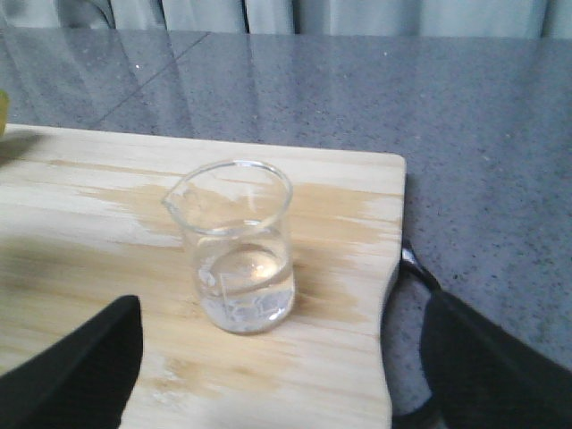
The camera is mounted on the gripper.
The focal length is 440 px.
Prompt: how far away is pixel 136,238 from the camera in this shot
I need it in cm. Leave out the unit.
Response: 24.6

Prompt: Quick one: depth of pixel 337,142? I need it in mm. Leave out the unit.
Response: 357

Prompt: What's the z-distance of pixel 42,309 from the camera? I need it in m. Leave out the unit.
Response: 0.208

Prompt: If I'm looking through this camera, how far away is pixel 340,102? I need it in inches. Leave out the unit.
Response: 16.5

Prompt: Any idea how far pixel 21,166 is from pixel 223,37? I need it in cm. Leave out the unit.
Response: 36.2

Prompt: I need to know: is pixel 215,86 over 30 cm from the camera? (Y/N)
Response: Y

